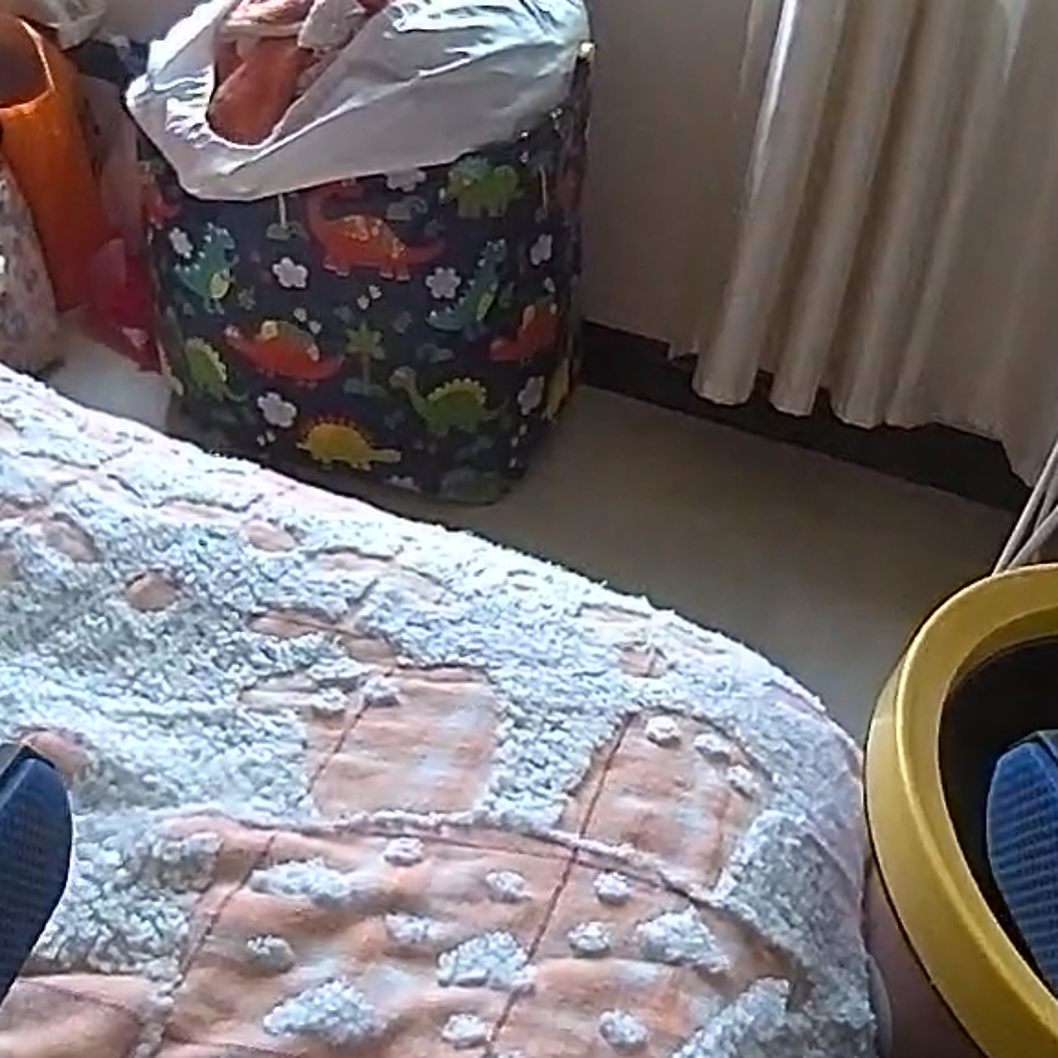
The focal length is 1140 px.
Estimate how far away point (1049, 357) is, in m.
1.31
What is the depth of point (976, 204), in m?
1.25
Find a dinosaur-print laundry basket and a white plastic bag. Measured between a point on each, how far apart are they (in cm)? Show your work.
Dinosaur-print laundry basket: pixel (388, 326), depth: about 118.9 cm
White plastic bag: pixel (460, 61), depth: about 106.8 cm
Difference in the image plane: about 26.3 cm
Depth difference = 118.9 - 106.8 = 12.1 cm
Total distance = sqrt(difference in the image plane^2 + depth difference^2) = sqrt(26.3^2 + 12.1^2) = 28.9 cm
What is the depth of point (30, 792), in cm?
9.9
